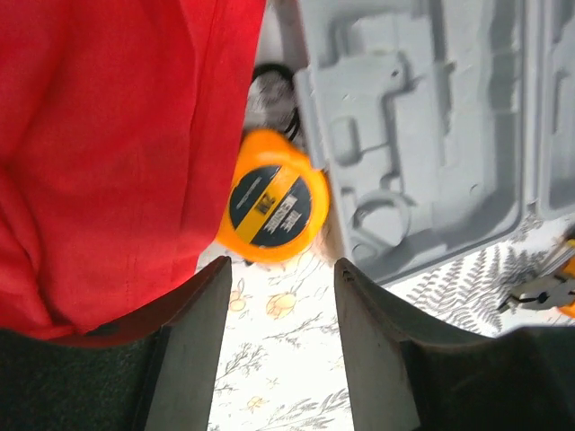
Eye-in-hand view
- how far is the orange tape measure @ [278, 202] from the camera along each axis (x forward, y left, z up)? give three numbers in centimeters.
= (16.7, 0.5, 0.8)
